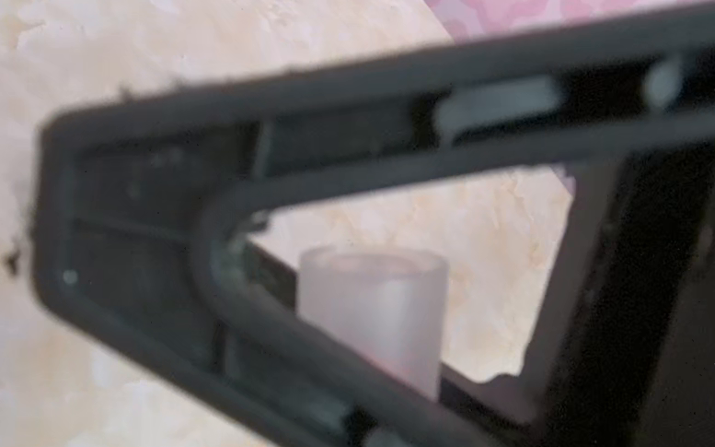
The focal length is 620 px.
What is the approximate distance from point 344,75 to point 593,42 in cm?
1.8

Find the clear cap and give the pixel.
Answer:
(370, 313)

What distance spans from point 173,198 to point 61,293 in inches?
0.44

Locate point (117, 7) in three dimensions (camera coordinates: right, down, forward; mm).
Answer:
(-135, -109, 364)

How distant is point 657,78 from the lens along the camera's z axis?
0.157 ft

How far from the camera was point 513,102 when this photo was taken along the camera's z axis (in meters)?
0.051

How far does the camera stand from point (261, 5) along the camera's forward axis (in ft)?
1.470

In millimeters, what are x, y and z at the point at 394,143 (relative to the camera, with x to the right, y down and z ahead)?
(3, -6, 51)

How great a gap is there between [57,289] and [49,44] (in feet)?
1.037

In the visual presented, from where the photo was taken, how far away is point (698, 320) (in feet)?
0.200

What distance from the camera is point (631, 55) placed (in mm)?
47

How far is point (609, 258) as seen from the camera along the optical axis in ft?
0.249

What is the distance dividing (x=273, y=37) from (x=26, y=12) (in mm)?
157

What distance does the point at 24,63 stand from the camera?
1.011 feet

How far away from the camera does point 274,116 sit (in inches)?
1.90
